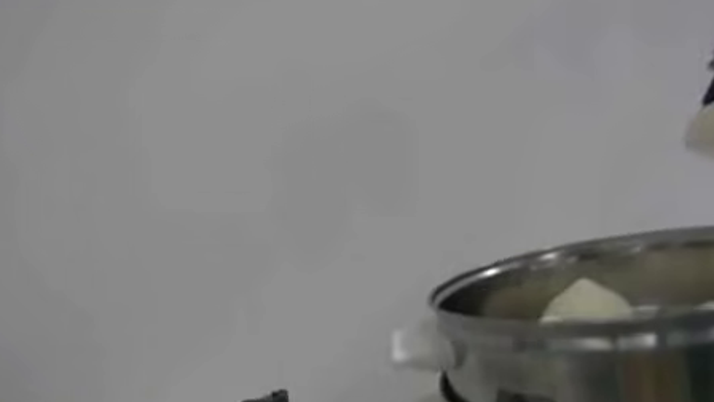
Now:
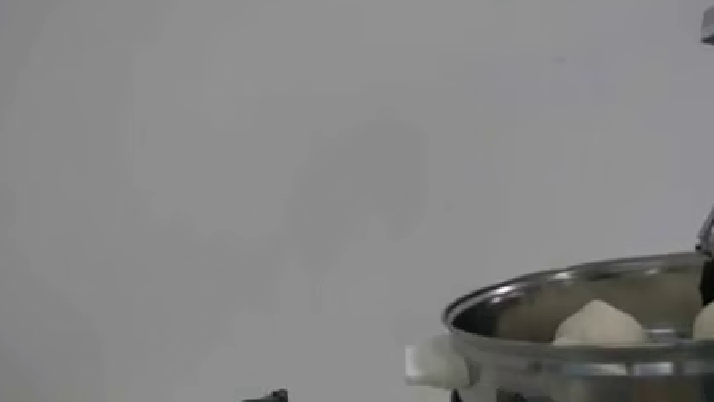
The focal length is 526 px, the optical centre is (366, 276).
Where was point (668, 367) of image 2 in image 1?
[652, 340]
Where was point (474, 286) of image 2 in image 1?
[460, 269]
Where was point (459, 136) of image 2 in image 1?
[444, 120]
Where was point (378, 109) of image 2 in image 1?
[362, 94]
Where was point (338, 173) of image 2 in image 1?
[323, 160]
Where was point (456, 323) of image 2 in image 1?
[443, 305]
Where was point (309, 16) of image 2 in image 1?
[289, 2]
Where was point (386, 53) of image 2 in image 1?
[368, 37]
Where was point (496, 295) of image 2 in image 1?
[484, 278]
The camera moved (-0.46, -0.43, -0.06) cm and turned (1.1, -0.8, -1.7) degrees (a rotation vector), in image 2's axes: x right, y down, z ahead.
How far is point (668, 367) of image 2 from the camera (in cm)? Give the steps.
Same point in image 1: (652, 340)
Lens distortion: small
Without the rotation = (652, 340) rotated by (-1.1, 0.8, 1.7) degrees = (660, 359)
Shift in x = 660 − 668 = -8 px, too small to triangulate
Depth ≈ 25.6 cm
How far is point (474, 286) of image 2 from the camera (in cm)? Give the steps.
Same point in image 1: (460, 269)
Lens distortion: small
Without the rotation = (460, 269) rotated by (-1.1, 0.8, 1.7) degrees = (468, 282)
Shift in x = 468 − 474 = -6 px, too small to triangulate
Depth ≈ 68.3 cm
